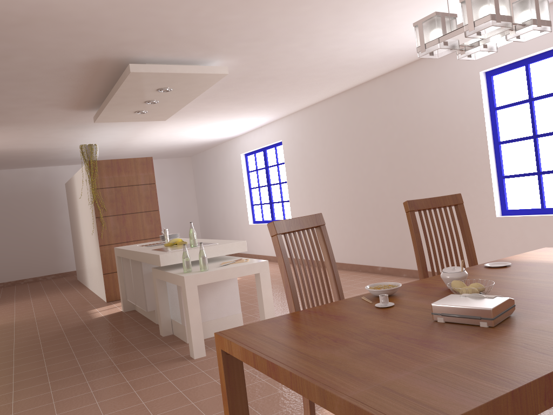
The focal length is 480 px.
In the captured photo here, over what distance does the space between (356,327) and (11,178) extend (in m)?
10.8

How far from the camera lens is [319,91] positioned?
20.8ft

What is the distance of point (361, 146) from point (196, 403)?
4353mm

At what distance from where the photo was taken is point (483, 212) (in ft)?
15.9

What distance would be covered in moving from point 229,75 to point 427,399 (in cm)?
454

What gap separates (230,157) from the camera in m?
10.2

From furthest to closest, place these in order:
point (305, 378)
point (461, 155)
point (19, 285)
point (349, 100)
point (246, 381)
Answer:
1. point (19, 285)
2. point (349, 100)
3. point (461, 155)
4. point (246, 381)
5. point (305, 378)

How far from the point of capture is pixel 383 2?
355 cm

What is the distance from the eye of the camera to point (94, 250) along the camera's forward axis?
7166 mm

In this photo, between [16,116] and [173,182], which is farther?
[173,182]

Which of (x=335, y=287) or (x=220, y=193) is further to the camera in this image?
(x=220, y=193)

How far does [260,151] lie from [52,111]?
4.22 meters

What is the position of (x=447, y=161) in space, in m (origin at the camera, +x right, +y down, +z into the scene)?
(1.85, -0.50, 5.16)

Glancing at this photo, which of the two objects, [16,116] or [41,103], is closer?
[41,103]

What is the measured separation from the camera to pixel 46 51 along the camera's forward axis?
12.1ft

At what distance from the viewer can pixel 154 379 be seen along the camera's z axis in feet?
11.0

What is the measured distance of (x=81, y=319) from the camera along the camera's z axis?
5751mm

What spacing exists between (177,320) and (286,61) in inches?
107

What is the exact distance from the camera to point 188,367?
3513 millimetres

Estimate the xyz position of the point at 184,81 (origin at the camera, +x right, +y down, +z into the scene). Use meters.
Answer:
(-0.87, -1.19, 4.54)

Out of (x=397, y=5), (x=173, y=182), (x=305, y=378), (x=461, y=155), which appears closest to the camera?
(x=305, y=378)

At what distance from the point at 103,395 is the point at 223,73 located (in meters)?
2.87

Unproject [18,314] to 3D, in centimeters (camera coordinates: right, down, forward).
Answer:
(-359, 148, 667)
